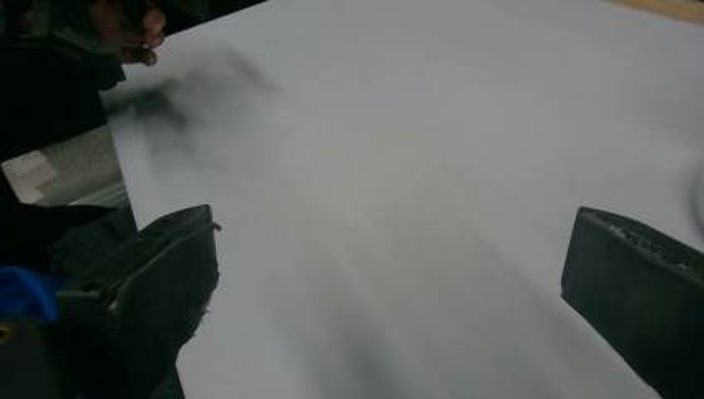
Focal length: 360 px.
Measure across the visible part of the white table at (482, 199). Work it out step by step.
Real size ≈ 38.2 cm
Endpoints: (132, 199), (689, 199)
Apparent size = 689 − 132 = 557 px
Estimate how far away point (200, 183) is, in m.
0.28
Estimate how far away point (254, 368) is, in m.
0.19
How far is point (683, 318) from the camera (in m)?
0.06
